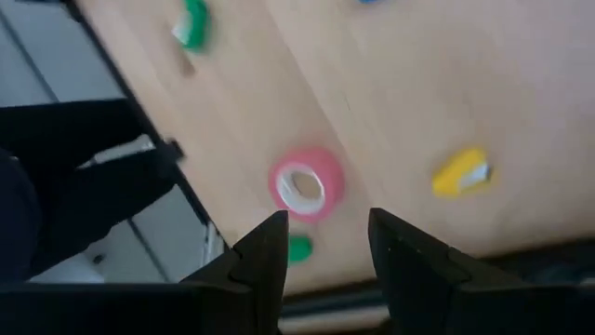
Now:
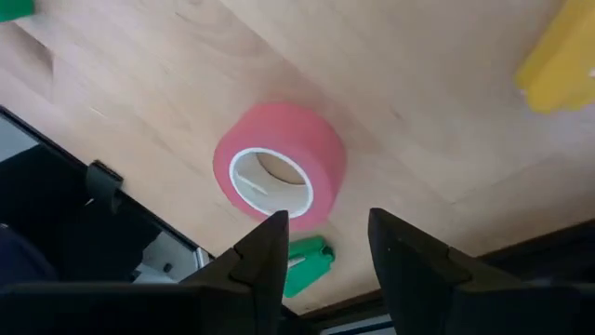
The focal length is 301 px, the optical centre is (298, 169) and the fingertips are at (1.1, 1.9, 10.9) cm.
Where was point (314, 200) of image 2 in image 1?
[324, 204]
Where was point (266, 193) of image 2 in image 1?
[293, 194]
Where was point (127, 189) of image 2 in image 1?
[184, 165]
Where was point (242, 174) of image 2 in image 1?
[286, 180]
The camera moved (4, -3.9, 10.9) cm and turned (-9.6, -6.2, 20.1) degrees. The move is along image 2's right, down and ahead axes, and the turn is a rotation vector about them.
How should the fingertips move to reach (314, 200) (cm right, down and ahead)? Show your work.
In image 1: (324, 204)
Lens distortion: small
With the camera's turn undone = (324, 204) rotated by (9.6, 6.2, -20.1) degrees = (358, 138)
Disparity in y = 138 - 200 = -62 px
Pixels from centre = 138 - 169 = -31 px
Depth = (focal length · move down - pixels from centre · move ahead) / disparity = (301 · (-3.9) - (-31) · 10.9) / (-62) = (-1173.9 - (-337.9)) / (-62) = -836 / (-62) = 13.5 cm
Right of the camera = (x - centre x) · depth / focal length = (314 - 298) · 13.5 / 301 = 0.7 cm
Down from the camera = (y - centre y) · depth / focal length = (200 - 169) · 13.5 / 301 = 1.4 cm
From the fingertips = (right, down, depth) - fingertips = (0.7, 1.4, 13.5) - (1.1, 1.9, 10.9) = (-0.4, -0.5, 2.6) cm
Between the fingers? no
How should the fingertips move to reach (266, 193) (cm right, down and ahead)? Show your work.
In image 1: (293, 194)
Lens distortion: small
With the camera's turn undone = (293, 194) rotated by (9.6, 6.2, -20.1) degrees = (325, 139)
Disparity in x = 325 - 266 = 59 px
Pixels from centre = 325 - 298 = 27 px
Depth = (focal length · move right - pixels from centre · move ahead) / disparity = (301 · 4 - 27 · 10.9) / 59 = (1204 - 294.3) / 59 = 909.7 / 59 = 15.4 cm
Right of the camera = (x - centre x) · depth / focal length = (266 - 298) · 15.4 / 301 = -1.6 cm
Down from the camera = (y - centre y) · depth / focal length = (193 - 169) · 15.4 / 301 = 1.2 cm
From the fingertips = (right, down, depth) - fingertips = (-1.6, 1.2, 15.4) - (1.1, 1.9, 10.9) = (-2.7, -0.7, 4.5) cm
Between the fingers? no
